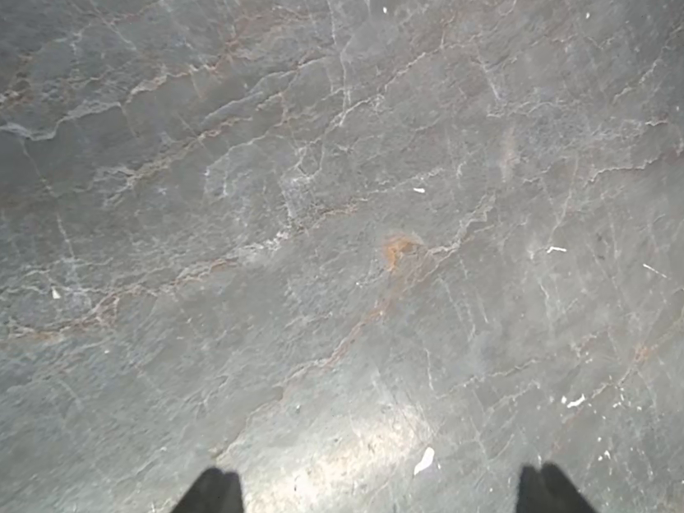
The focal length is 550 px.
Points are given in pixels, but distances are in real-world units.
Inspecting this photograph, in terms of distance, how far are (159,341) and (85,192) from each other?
0.049 meters

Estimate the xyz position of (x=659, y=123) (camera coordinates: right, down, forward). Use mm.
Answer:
(195, -76, 319)

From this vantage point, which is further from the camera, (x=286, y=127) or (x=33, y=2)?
(x=286, y=127)

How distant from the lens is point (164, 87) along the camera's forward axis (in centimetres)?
17.8

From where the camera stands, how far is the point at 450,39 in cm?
23.5

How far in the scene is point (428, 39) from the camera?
9.01 inches

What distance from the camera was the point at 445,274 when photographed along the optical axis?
0.787 ft

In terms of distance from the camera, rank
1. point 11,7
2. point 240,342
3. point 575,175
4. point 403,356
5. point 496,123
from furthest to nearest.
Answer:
point 575,175, point 496,123, point 403,356, point 240,342, point 11,7

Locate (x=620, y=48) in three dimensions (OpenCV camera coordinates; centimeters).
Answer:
(16.1, -11.3, 29.7)

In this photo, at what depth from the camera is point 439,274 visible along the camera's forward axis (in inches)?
9.39

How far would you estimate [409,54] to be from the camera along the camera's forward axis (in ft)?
0.737

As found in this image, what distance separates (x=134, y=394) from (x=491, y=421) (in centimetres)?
15.5

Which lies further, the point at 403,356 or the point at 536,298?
the point at 536,298

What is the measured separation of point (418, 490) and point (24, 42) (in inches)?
8.16

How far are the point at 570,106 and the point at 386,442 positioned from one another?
0.596 feet

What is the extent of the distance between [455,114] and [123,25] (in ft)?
0.452

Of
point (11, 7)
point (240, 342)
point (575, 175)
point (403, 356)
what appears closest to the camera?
point (11, 7)

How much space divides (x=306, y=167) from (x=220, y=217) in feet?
0.119

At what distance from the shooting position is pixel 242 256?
19.4cm

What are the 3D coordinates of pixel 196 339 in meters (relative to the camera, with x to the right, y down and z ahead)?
(-0.047, 0.024, 0.189)

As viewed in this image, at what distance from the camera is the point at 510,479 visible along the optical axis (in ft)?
0.872

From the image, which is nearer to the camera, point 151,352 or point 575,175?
point 151,352

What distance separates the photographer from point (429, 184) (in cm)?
23.4
